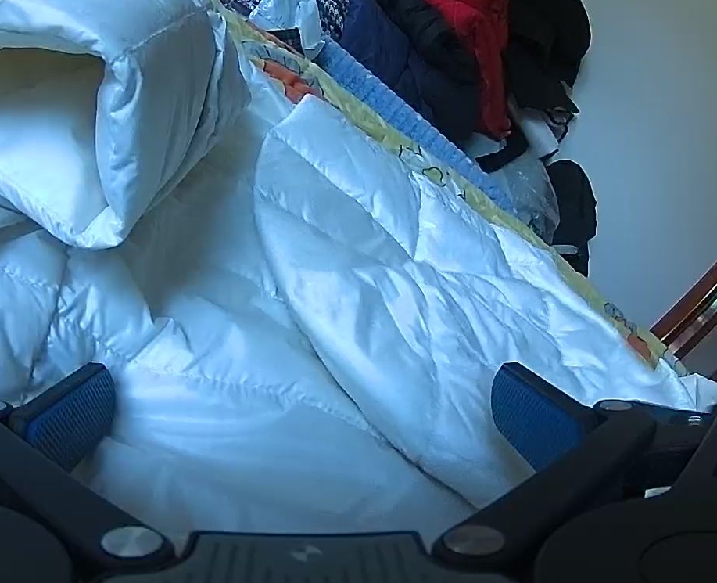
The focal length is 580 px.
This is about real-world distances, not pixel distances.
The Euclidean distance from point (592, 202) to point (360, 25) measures 107 centimetres.
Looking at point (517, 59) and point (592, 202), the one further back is point (592, 202).
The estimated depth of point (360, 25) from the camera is 135 centimetres.
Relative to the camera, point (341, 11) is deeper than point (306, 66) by 80 centimetres.
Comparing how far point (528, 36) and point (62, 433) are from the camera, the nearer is point (62, 433).
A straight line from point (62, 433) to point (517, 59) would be 167 centimetres long.
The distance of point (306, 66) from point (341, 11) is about 93 centimetres.
